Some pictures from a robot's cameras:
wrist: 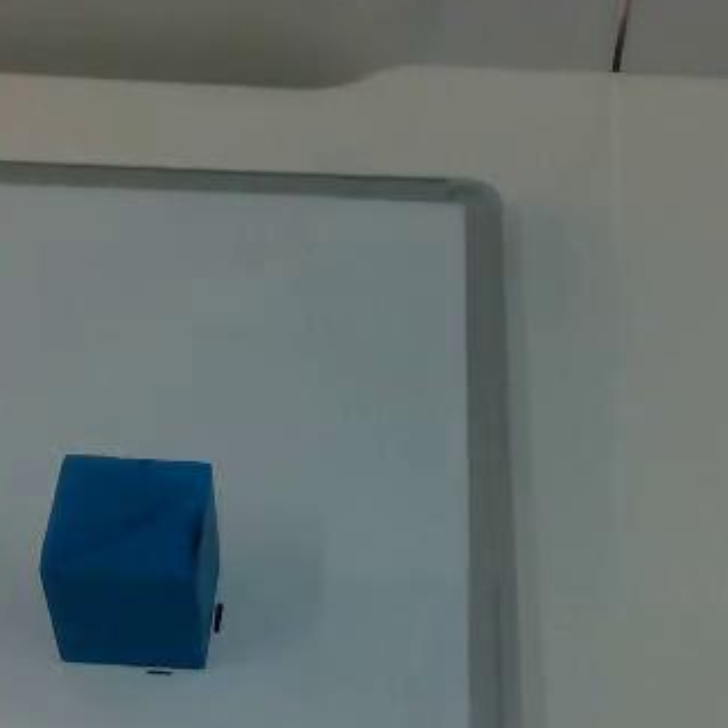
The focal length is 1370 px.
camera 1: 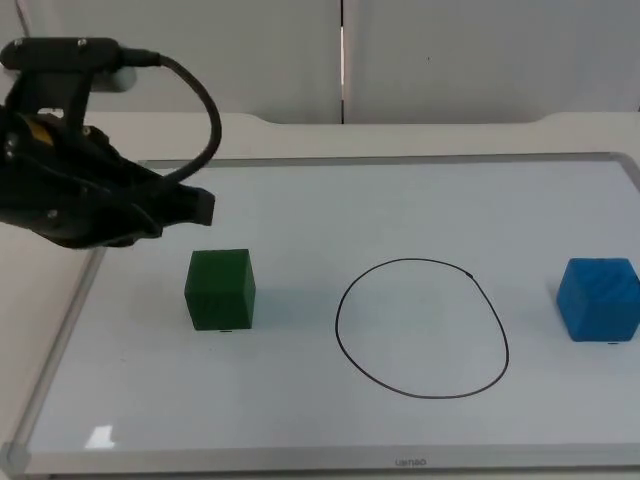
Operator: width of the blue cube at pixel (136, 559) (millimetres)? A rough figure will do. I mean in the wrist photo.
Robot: 58 millimetres
